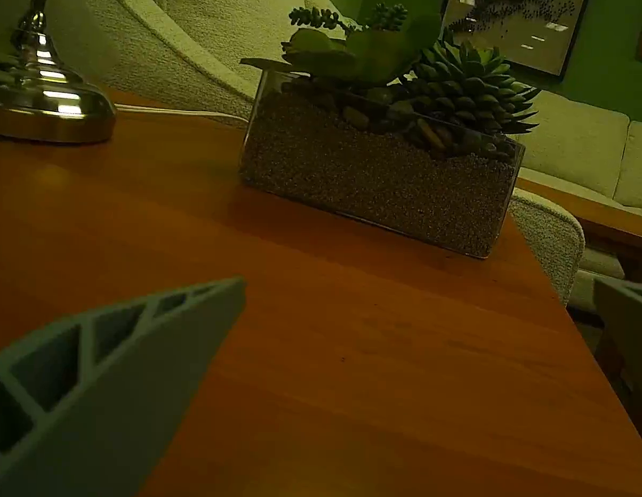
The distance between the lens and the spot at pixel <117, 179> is 33.5 centimeters.
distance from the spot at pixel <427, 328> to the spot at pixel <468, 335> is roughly 2.2 centimeters
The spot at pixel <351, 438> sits 16.4 centimeters from the camera.
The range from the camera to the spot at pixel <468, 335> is 25.2 centimeters.
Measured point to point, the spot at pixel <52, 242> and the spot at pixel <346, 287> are 13.5 centimeters apart.
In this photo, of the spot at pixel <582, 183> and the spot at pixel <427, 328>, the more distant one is the spot at pixel <582, 183>.
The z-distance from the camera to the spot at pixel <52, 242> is 23.2 centimeters.
